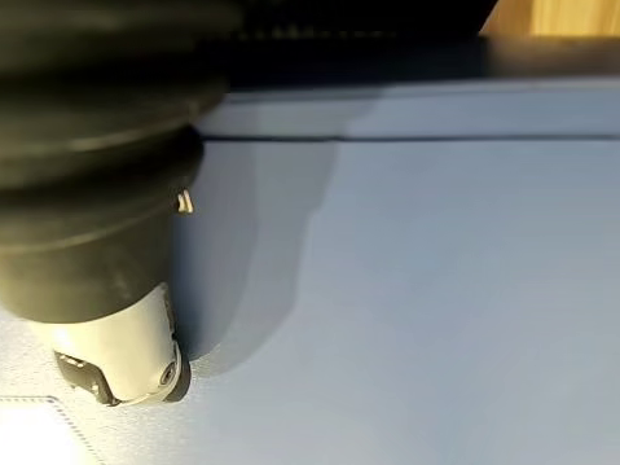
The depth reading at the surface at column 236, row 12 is 2.5 in.
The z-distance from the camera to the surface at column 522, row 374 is 4.9 in.
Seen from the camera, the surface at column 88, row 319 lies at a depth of 2.9 in.
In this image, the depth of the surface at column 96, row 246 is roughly 2.6 in.
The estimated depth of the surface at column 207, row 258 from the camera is 3.5 in.
